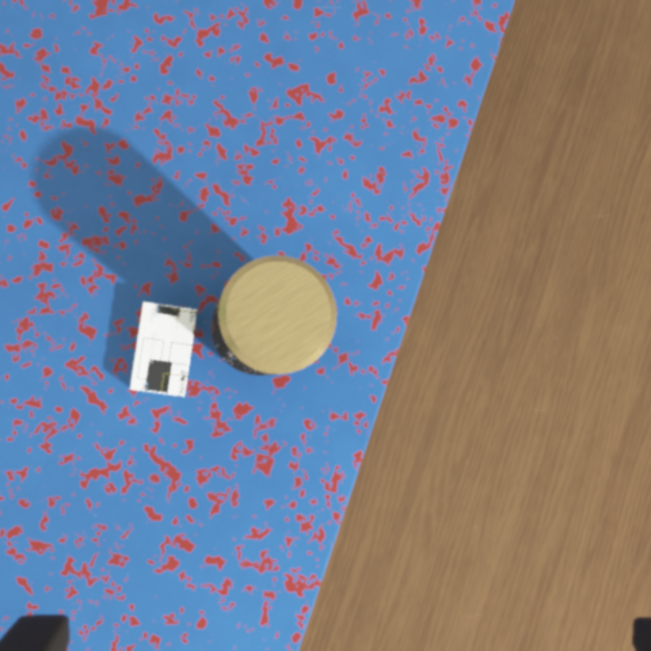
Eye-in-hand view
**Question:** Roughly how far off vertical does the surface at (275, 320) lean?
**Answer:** 90 degrees

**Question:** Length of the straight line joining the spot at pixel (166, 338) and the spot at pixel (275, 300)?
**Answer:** 11.9 cm

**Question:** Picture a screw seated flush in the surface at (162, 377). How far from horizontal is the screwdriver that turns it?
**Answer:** 90 degrees

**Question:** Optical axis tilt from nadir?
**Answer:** 11 degrees

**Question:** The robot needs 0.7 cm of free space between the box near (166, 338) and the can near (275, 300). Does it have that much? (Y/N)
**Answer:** Y

